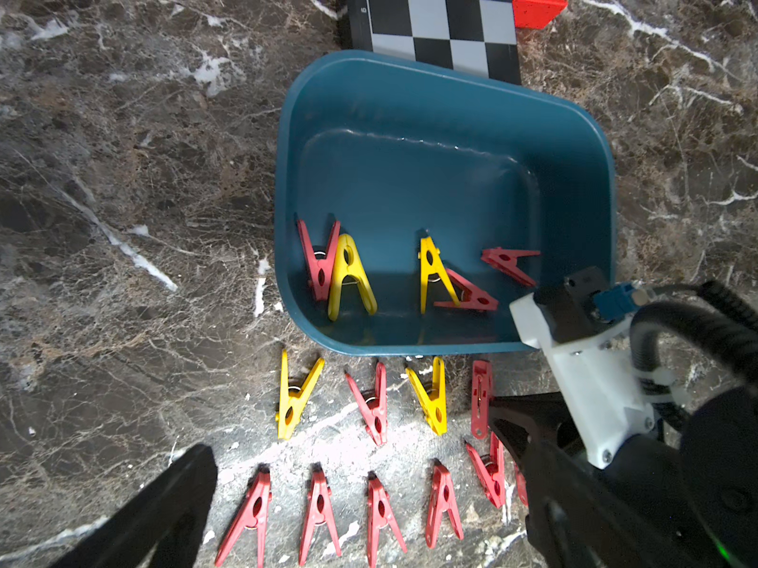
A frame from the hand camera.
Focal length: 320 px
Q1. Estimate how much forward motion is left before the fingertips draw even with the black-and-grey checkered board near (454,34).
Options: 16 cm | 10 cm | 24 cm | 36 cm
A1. 24 cm

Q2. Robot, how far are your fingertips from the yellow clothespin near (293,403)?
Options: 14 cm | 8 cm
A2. 14 cm

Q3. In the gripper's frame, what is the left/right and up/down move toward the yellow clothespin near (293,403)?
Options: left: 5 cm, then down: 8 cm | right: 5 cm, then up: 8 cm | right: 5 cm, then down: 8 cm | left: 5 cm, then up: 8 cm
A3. left: 5 cm, then down: 8 cm

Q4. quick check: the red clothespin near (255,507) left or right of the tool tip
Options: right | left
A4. left

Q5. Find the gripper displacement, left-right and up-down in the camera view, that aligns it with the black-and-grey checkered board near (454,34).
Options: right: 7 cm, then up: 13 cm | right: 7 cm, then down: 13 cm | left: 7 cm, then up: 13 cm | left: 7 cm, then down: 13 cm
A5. right: 7 cm, then up: 13 cm

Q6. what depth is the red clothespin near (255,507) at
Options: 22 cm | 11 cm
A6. 22 cm

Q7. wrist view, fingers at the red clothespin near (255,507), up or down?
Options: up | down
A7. down

